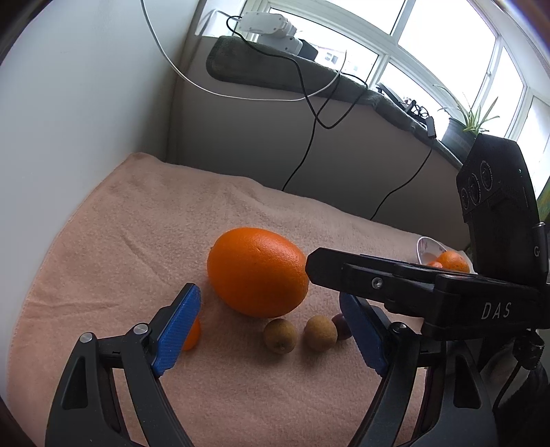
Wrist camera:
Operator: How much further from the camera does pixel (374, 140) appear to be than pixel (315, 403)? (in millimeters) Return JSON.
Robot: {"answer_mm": 250}
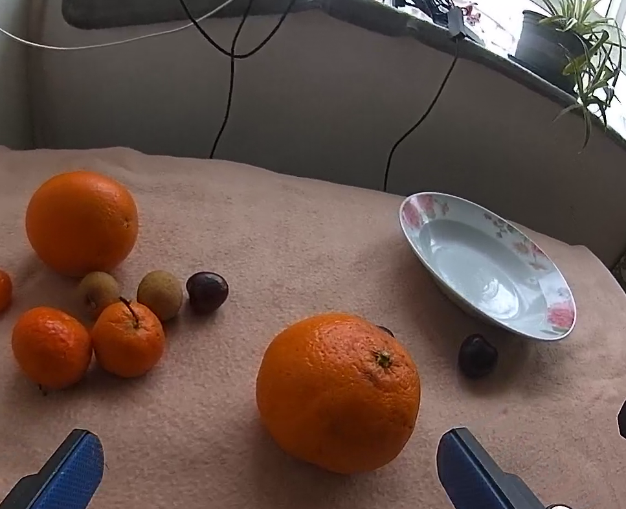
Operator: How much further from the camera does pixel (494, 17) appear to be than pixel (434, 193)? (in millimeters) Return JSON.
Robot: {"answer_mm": 696}
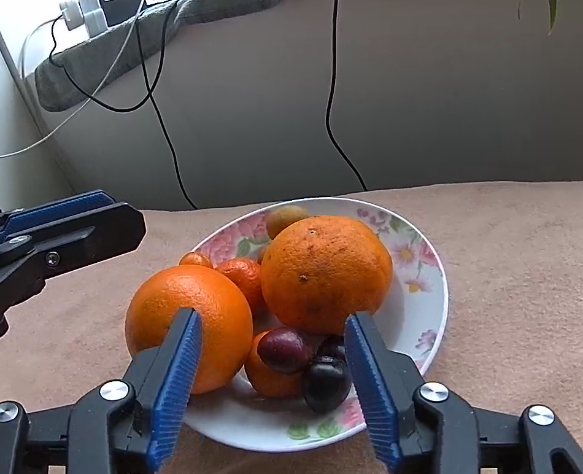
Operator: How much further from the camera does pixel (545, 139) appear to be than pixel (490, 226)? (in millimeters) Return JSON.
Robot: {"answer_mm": 121}
